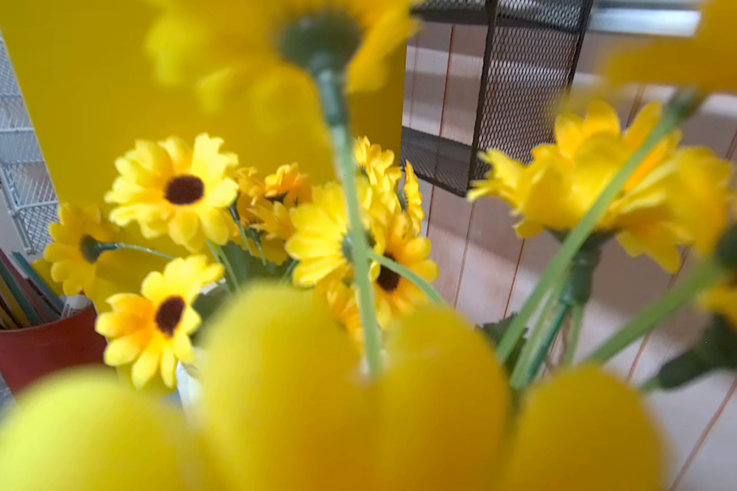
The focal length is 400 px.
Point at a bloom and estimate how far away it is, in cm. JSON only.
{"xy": [172, 188], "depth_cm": 12.9}
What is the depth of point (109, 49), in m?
0.159
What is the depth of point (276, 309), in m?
0.049
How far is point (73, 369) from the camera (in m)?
0.352
